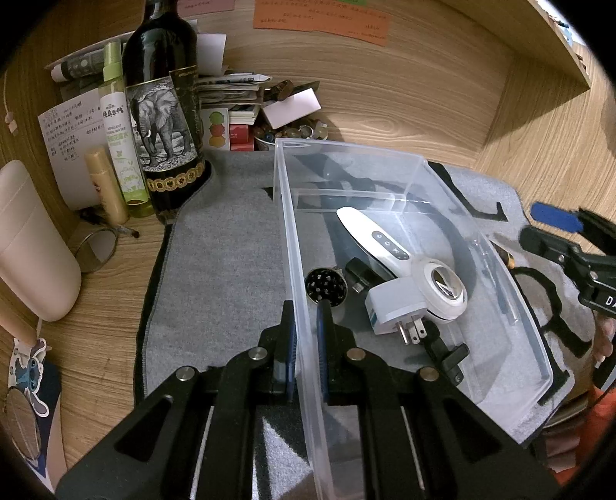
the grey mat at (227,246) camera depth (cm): 20.9
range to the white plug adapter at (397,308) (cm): 14.7
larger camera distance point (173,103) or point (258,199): point (258,199)
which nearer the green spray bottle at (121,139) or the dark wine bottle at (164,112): dark wine bottle
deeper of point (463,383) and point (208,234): point (208,234)
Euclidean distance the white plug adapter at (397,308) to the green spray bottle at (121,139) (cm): 29.3
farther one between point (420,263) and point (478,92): point (478,92)
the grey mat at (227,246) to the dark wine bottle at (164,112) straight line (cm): 13.5
